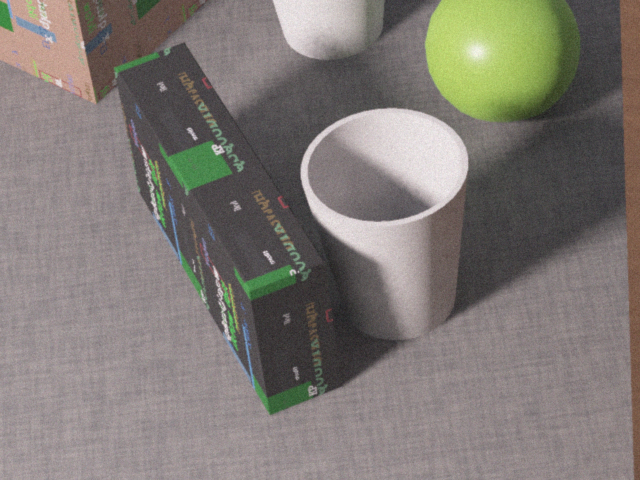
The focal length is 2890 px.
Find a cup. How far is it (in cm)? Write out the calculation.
Location: (383, 185)
Opposite edges: (365, 111), (437, 326)
Span in pixels = √((437 - 365)² + (326 - 111)²) = 227 px
Actual span ≈ 11.0 cm
Distance from the camera = focal length · actual span / span in pixels = 2890 · 11.0 / 227 = 140.0 cm
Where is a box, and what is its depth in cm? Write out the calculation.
Location: (230, 228)
Opposite edges: (134, 61), (328, 391)
Span in pixels = √((328 - 134)² + (391 - 61)²) = 383 px
Actual span ≈ 19.1 cm
Distance from the camera = focal length · actual span / span in pixels = 2890 · 19.1 / 383 = 144.1 cm
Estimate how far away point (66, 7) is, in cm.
148.6
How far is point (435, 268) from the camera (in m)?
1.36
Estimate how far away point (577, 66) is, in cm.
147.2
